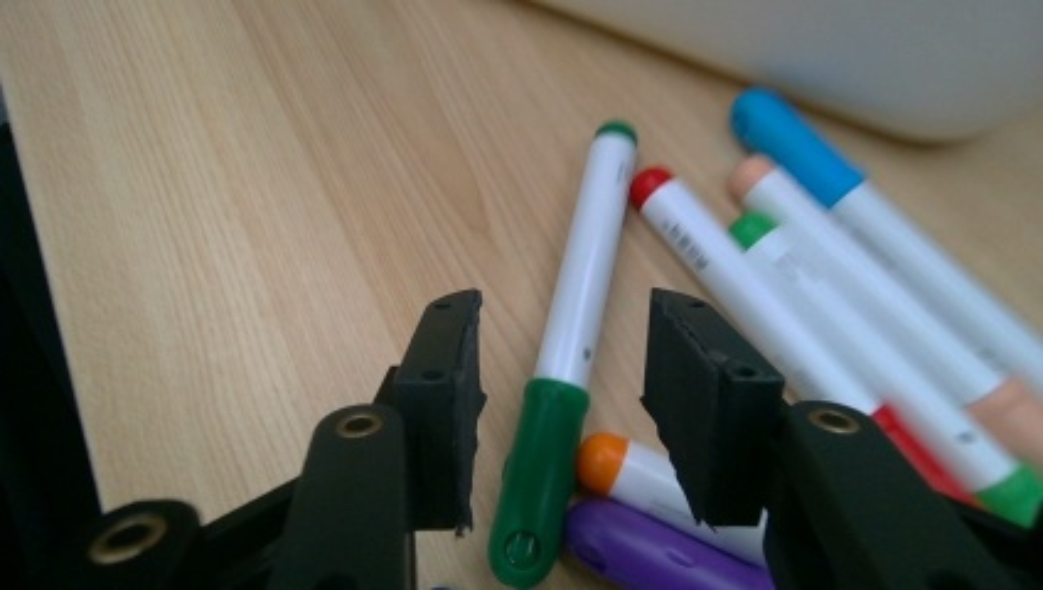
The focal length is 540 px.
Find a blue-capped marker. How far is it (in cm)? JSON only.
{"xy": [773, 131], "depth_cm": 16.8}
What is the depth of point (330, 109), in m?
0.185
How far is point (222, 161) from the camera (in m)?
0.176
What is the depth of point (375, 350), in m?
0.152
